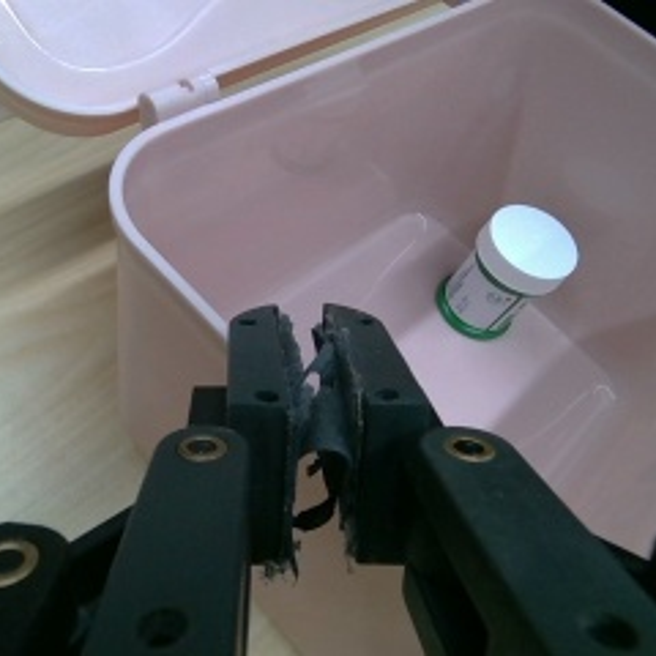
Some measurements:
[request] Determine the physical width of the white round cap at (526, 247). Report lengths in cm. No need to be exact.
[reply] Roughly 4cm.
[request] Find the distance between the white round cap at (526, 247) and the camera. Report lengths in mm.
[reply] I'd say 248mm.
